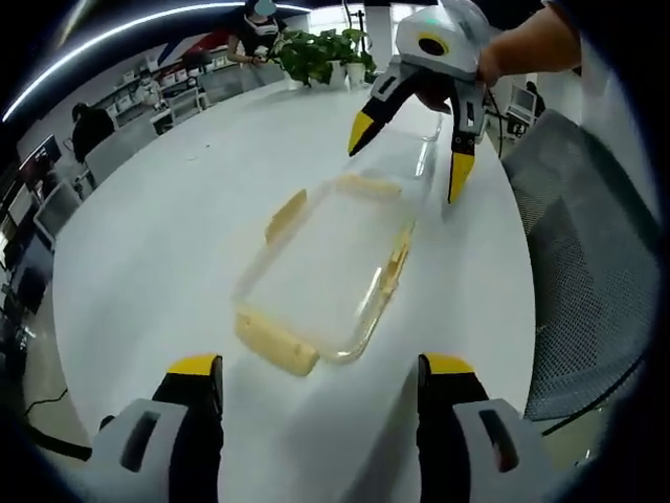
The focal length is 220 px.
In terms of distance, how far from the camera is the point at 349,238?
0.647ft

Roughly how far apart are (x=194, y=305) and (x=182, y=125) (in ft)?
3.20

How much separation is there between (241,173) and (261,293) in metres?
0.21

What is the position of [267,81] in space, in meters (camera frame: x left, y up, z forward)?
(0.410, 1.118, 1.071)

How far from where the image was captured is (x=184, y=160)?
1.231ft

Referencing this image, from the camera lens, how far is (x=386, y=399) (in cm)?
11.5

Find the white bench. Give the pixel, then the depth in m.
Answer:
(157, 241), 0.220 m

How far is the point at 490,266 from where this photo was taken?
168 mm

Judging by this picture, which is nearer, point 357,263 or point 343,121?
point 357,263

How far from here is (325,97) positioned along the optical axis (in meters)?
0.58

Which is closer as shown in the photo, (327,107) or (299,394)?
(299,394)

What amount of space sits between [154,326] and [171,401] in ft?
0.46

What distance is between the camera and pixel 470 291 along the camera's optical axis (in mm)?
156

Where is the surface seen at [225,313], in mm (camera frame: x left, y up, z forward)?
(83, -47, 158)

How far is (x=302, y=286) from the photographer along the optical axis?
170mm

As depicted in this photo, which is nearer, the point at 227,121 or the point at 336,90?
the point at 227,121

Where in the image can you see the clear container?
(333,267)

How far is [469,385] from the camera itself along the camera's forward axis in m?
0.07

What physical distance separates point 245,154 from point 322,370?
13.80 inches
